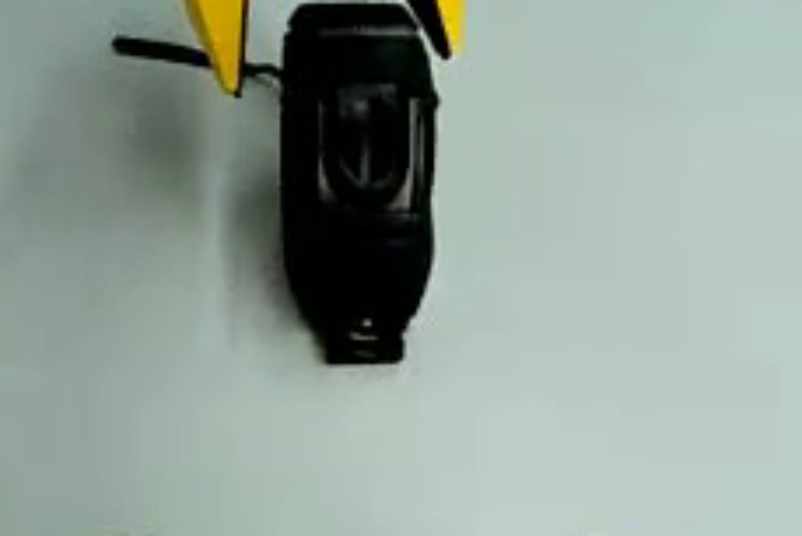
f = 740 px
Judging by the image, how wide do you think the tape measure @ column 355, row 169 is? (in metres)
Best guess: 0.046 metres.

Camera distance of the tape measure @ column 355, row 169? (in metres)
Depth: 0.215 metres.

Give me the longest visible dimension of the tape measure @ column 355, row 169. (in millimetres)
I'd guess 108 millimetres.

